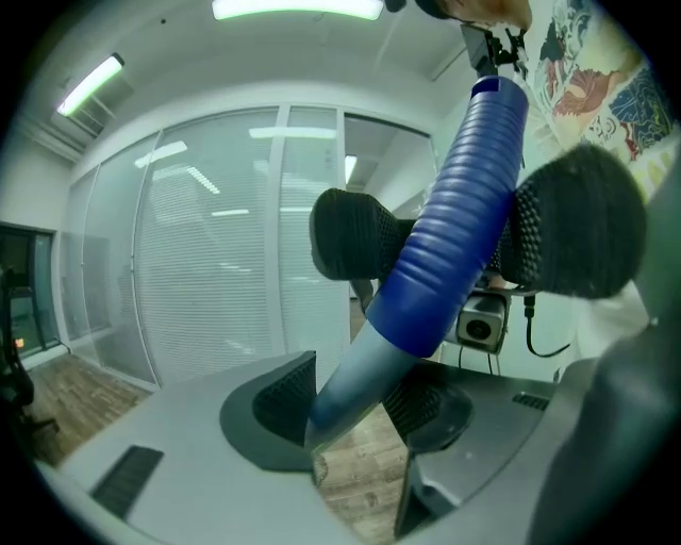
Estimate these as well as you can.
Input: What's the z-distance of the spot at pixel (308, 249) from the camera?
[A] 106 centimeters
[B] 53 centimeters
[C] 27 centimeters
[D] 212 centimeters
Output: A
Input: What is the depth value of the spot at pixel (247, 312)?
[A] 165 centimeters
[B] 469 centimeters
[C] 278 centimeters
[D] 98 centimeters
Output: D
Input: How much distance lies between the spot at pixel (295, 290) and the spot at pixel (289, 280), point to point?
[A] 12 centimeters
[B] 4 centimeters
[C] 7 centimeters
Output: C
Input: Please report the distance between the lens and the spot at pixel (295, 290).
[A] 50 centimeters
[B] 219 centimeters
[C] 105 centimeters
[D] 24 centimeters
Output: C
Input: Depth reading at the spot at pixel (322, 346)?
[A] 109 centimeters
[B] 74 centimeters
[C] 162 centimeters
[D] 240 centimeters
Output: A
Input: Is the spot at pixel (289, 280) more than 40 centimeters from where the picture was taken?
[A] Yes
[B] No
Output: A
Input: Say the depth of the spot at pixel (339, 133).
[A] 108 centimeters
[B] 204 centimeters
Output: A
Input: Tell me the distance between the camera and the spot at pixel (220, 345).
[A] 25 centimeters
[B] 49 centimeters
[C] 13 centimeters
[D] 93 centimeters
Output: D
